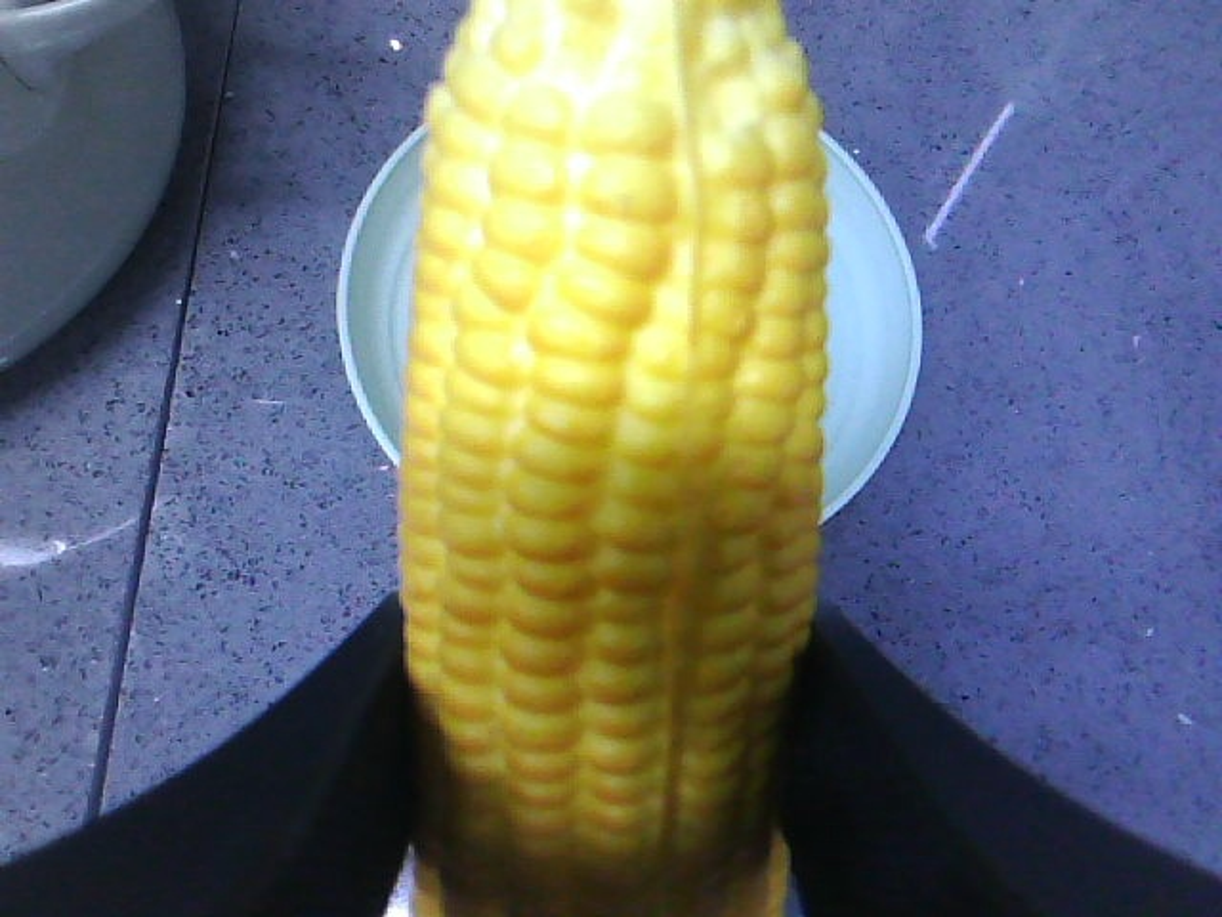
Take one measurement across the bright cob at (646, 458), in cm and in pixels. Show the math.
Physical span ≈ 4.1 cm
Endpoints: (405, 458), (820, 458)
Span in pixels = 820 - 405 = 415 px
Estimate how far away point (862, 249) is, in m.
0.34
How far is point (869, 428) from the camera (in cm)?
31.6
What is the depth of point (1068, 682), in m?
0.31
